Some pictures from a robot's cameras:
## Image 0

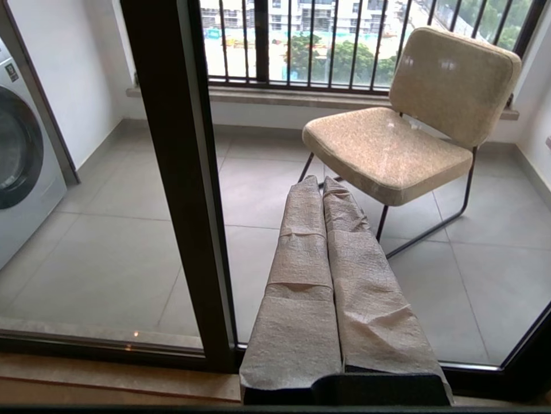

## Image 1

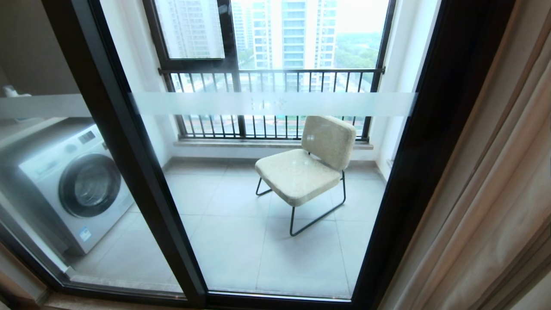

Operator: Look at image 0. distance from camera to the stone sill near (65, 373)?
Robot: 3.9 ft
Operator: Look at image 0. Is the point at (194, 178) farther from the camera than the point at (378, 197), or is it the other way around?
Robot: The point at (378, 197)
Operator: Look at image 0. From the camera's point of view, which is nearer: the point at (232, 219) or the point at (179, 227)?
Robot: The point at (179, 227)
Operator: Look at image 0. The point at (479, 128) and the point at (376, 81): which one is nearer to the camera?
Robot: The point at (479, 128)
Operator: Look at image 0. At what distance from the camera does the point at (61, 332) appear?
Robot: 4.2 ft
